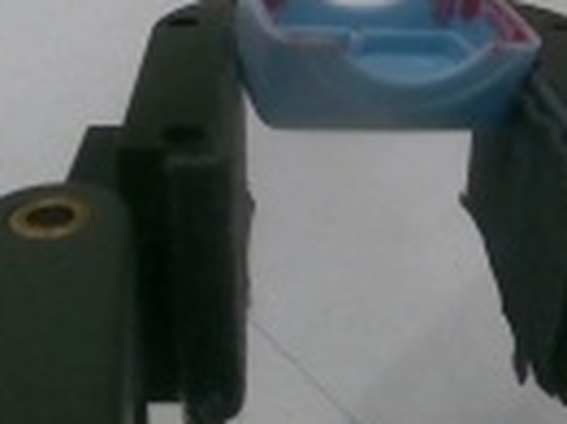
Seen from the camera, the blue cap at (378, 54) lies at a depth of 7.6 centimetres.
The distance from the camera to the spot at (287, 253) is 16.3 centimetres.
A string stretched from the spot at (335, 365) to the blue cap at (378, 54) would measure 8.4 centimetres.
